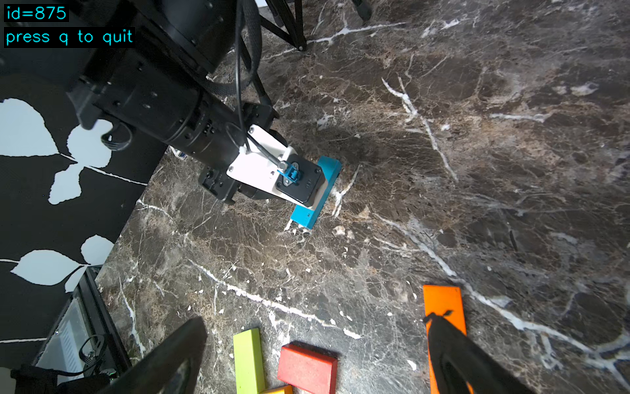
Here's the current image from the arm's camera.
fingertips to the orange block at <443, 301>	15 centimeters
